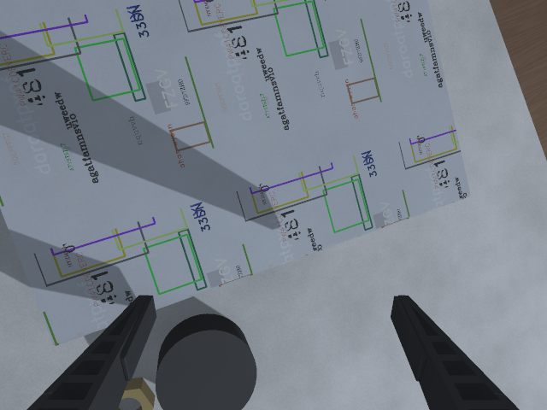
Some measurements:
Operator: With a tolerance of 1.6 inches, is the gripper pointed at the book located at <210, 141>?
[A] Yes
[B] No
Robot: [B] No
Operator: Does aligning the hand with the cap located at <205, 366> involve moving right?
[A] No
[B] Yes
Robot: [A] No
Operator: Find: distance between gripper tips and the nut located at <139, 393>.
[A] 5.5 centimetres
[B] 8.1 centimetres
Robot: [B] 8.1 centimetres
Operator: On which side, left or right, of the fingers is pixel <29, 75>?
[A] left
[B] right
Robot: [A] left
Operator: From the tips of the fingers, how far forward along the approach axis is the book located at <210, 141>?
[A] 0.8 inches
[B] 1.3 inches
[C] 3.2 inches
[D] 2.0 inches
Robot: [B] 1.3 inches
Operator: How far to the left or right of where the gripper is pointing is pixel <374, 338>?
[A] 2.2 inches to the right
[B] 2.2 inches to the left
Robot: [A] 2.2 inches to the right
